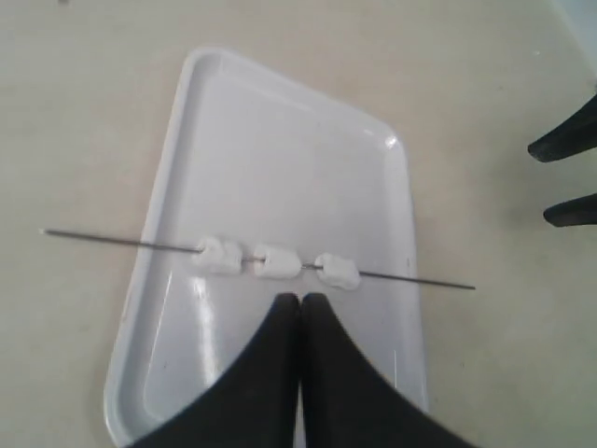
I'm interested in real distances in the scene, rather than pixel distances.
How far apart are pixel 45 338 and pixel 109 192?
77 millimetres

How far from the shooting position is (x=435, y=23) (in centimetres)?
52.8

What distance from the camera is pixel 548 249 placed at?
46.3cm

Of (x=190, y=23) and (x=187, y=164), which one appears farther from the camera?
(x=190, y=23)

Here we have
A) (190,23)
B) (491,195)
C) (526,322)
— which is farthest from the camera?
(491,195)

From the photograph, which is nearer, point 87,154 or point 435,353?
point 87,154

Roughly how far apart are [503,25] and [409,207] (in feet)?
1.35

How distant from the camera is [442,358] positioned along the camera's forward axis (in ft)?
1.07

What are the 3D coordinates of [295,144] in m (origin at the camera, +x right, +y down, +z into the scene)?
(-0.002, -0.042, 0.331)

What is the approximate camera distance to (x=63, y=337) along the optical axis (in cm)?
20.5

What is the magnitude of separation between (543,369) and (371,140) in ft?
0.77

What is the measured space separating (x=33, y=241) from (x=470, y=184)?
14.27 inches

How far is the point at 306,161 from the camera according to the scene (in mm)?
330

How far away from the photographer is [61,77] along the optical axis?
0.831 feet

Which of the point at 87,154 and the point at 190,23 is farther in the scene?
the point at 190,23

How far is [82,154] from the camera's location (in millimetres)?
242

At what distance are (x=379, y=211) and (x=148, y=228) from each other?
17.7 centimetres

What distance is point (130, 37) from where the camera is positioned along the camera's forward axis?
289mm

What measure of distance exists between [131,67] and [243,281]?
0.15 m

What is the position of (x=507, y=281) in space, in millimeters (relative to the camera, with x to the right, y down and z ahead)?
(184, 69, 405)

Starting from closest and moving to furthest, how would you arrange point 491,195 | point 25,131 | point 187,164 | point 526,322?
point 25,131, point 187,164, point 526,322, point 491,195

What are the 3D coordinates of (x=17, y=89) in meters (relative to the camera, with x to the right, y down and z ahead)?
(-0.143, -0.058, 0.237)

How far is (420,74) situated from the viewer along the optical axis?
46.6cm
